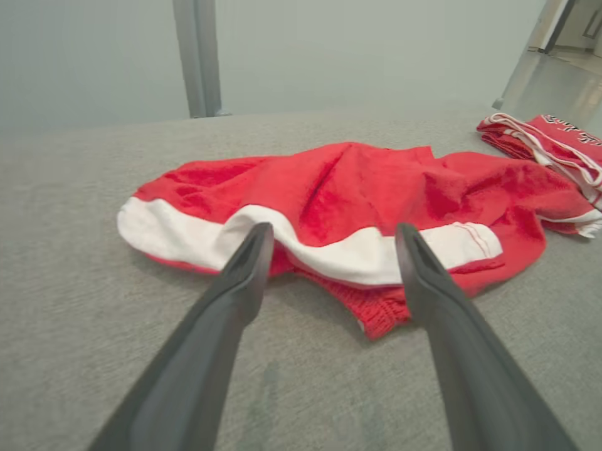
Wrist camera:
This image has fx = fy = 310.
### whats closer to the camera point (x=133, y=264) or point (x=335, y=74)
Between point (x=133, y=264) and point (x=335, y=74), the lens is nearest to point (x=133, y=264).

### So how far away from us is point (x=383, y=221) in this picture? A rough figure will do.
The photo places point (x=383, y=221) at a depth of 182 millimeters.

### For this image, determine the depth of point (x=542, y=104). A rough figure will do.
The distance from the camera to point (x=542, y=104) is 2167 millimeters.

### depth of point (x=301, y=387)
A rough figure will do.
From the look of it, point (x=301, y=387) is 152 millimeters from the camera.

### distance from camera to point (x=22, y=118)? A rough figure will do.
Measured from the camera, point (x=22, y=118) is 535 millimeters away.

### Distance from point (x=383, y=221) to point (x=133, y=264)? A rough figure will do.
Measured point to point, point (x=133, y=264) and point (x=383, y=221) are 153 millimeters apart.

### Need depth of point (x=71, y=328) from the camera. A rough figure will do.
Seen from the camera, point (x=71, y=328) lies at a depth of 161 millimeters.

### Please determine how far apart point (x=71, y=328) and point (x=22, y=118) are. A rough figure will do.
As the crow flies, point (x=71, y=328) to point (x=22, y=118) is 571 millimeters.

